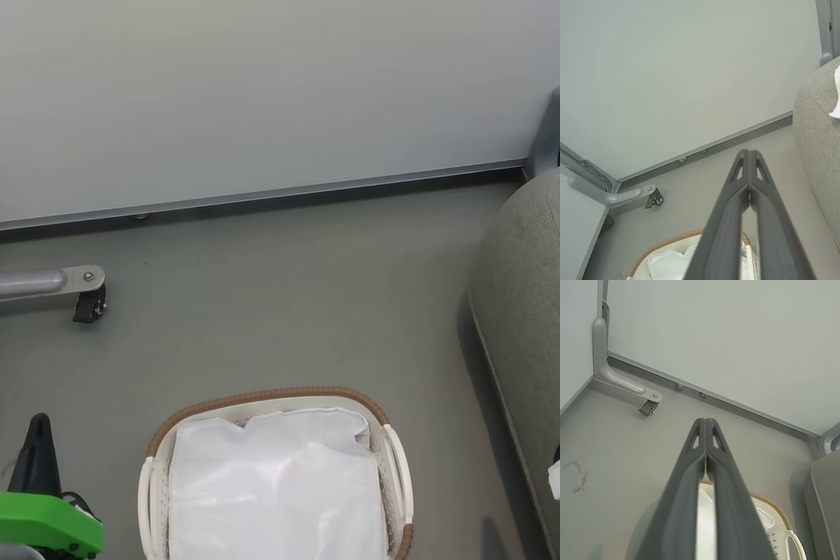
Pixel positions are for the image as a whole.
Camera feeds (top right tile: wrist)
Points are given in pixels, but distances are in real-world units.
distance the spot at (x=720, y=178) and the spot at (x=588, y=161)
About 0.529 m.
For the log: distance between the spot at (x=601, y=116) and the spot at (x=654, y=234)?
About 0.439 m.
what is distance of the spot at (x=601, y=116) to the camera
About 0.716 m.
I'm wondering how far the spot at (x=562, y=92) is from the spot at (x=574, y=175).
About 0.282 m.
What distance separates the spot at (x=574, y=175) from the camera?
About 0.754 m.
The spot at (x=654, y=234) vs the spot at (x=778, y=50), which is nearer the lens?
The spot at (x=778, y=50).
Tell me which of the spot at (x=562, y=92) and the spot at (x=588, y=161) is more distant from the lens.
The spot at (x=588, y=161).
